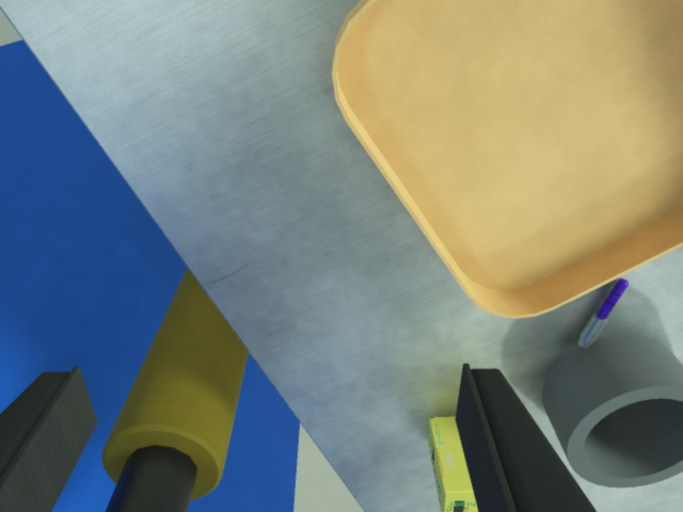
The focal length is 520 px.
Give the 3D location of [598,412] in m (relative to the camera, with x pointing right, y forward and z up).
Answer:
(0.161, 0.326, -0.098)

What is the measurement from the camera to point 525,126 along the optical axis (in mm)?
279

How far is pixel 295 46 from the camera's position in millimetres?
260

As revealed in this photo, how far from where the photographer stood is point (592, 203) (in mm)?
302

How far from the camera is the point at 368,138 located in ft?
0.90

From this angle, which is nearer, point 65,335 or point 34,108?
point 65,335

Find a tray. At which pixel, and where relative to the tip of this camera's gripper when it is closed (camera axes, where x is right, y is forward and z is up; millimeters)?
(524, 136), offset (112, 182, 91)

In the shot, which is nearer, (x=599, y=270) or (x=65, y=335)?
(x=599, y=270)

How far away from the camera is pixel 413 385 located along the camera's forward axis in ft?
1.24

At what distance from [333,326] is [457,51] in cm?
18.6

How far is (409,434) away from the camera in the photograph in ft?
1.33

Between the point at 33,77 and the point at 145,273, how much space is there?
30.6 cm

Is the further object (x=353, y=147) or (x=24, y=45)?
(x=24, y=45)

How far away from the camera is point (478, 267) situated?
0.32m

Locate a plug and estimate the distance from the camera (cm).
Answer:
[602,315], 33.9 cm

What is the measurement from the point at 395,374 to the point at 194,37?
25.1cm

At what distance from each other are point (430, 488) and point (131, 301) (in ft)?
1.59

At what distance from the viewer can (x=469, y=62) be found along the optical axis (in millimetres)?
262

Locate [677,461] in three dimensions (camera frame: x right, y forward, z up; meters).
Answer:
(0.227, 0.353, -0.139)
